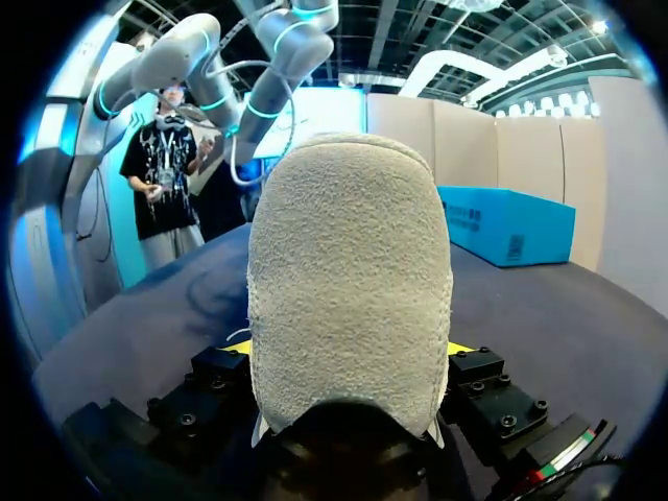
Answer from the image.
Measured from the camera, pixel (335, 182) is 6.2 centimeters away.
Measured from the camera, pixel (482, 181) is 186.0 centimeters away.
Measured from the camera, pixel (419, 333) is 5.8 centimeters away.
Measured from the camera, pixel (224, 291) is 24.7 centimeters away.
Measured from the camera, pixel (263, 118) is 41.1 centimeters away.
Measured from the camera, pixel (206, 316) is 18.9 centimeters away.
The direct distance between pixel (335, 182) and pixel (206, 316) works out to 21.1 centimeters.
